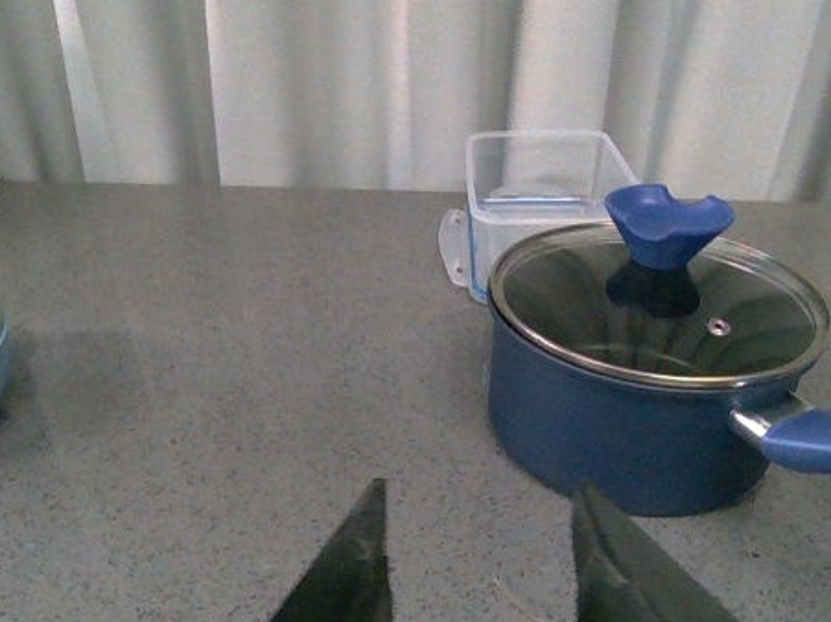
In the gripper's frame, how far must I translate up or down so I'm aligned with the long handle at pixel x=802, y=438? down by 114 millimeters
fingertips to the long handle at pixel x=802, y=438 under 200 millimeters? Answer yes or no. no
